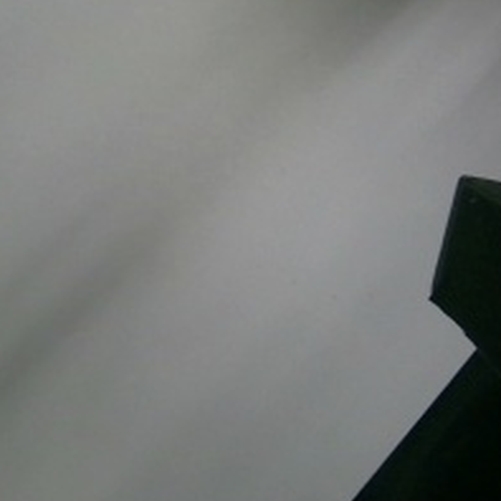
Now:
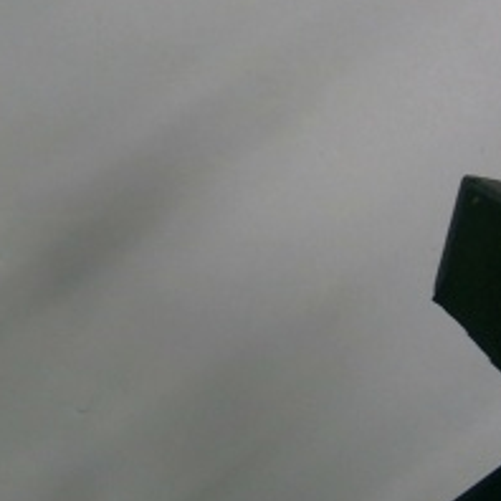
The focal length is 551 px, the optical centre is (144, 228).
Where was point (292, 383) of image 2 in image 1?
[150, 420]
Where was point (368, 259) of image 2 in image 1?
[200, 286]
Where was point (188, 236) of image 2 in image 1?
[21, 287]
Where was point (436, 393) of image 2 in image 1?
[295, 409]
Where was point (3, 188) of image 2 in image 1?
out of view
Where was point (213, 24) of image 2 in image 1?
[15, 92]
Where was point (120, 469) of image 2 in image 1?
out of view
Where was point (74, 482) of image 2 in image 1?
out of view
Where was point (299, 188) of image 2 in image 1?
[121, 228]
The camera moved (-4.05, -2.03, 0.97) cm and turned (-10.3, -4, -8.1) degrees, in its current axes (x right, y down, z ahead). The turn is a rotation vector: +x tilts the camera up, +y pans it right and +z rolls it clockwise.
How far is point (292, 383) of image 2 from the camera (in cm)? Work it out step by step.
In image 1: (150, 420)
Lens distortion: small
Without the rotation = (150, 420) rotated by (10.3, 4, 8.1) degrees = (168, 317)
Disparity in x = 168 - 292 = -124 px
Pixels from centre = 168 - 144 = 24 px
Depth = (focal length * move right - pixels from centre * move ahead) / disparity = (551 * (-4.05) - 24 * 0.97) / (-124) = (-2231.55 - 23.28) / (-124) = -2254.83 / (-124) = 18.2 cm
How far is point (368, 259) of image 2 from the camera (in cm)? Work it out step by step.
In image 1: (200, 286)
Lens distortion: small
Without the rotation = (200, 286) rotated by (10.3, 4, 8.1) degrees = (237, 197)
Disparity in x = 237 - 368 = -131 px
Pixels from centre = 237 - 144 = 93 px
Depth = (focal length * move right - pixels from centre * move ahead) / disparity = (551 * (-4.05) - 93 * 0.97) / (-131) = (-2231.55 - 90.21) / (-131) = -2321.76 / (-131) = 17.7 cm
